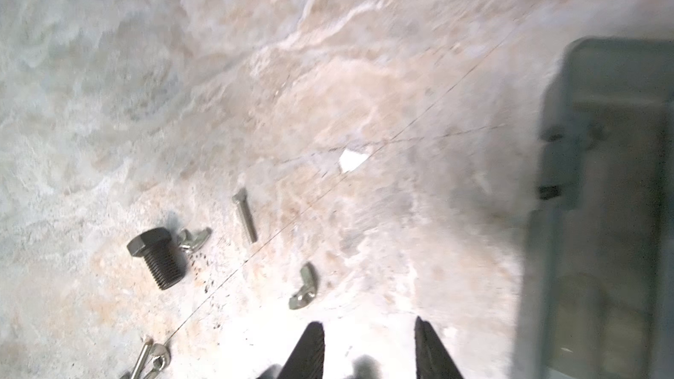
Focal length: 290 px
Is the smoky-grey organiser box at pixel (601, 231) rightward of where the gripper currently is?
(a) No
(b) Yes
(b)
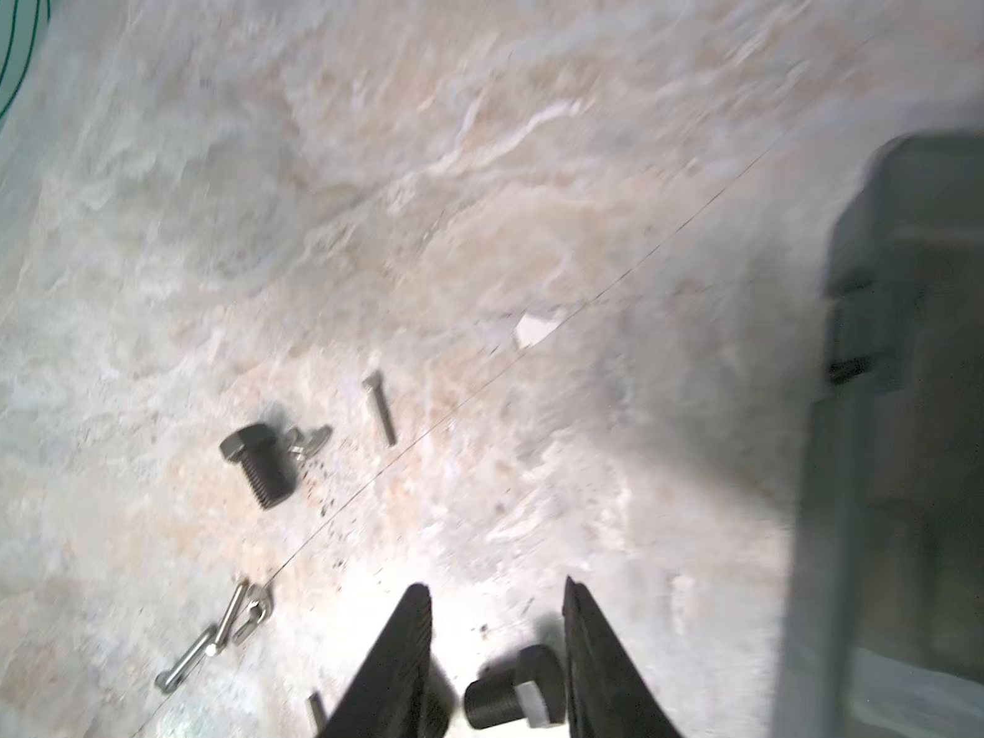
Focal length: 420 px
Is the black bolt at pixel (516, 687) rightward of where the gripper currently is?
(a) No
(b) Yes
(b)
